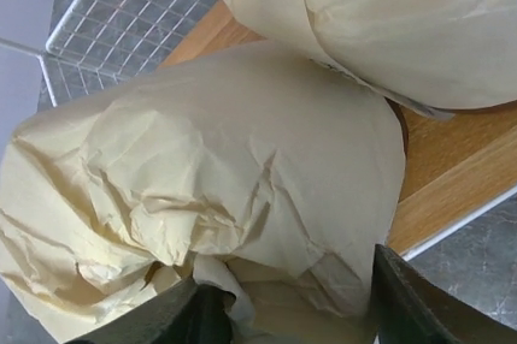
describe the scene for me A large bundle of crumpled cream paper fills most of the view, with another cream paper-covered shape at the top right. They're over a wooden surface, with a white wire rack at the top left and a grey speckled surface at the lower right. Dark gripper fingers show at the bottom edge.
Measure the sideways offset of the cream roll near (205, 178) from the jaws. Left: 2.2 cm.
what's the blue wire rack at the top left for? can't tell its use, but it's white, not blue
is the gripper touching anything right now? looks like it's at the crumpled paper
